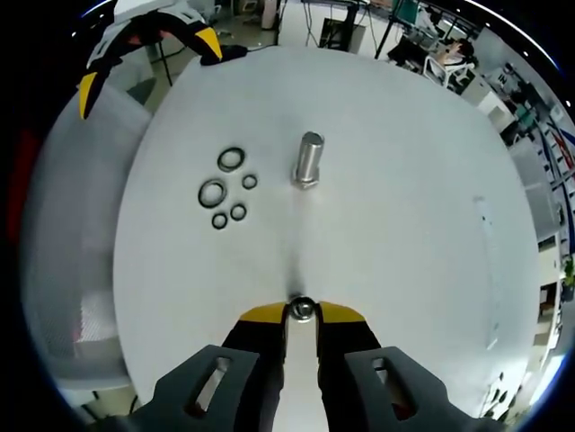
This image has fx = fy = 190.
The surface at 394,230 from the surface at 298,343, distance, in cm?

The distance is about 15.9 cm.

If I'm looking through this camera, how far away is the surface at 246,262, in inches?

Estimated at 6.9 in.

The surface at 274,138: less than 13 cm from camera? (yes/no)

No

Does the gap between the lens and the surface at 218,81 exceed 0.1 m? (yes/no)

Yes

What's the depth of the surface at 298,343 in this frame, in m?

It's about 0.154 m away.

